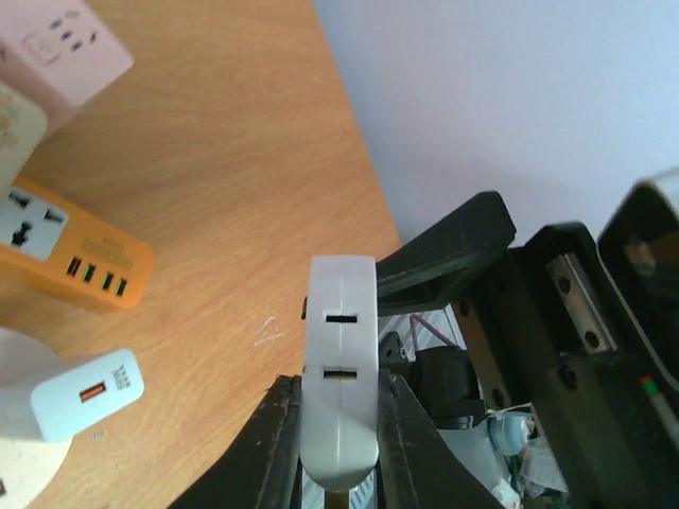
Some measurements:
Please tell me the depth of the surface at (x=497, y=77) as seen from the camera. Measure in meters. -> Around 0.619 meters
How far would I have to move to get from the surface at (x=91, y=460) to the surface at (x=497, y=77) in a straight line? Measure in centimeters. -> Around 66.4 centimeters
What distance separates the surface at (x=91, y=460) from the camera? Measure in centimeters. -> Around 26.2 centimeters
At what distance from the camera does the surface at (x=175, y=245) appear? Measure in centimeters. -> Around 34.9 centimeters
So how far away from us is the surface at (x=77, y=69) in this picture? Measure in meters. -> Around 0.222 meters
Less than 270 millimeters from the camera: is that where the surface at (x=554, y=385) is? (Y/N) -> Y
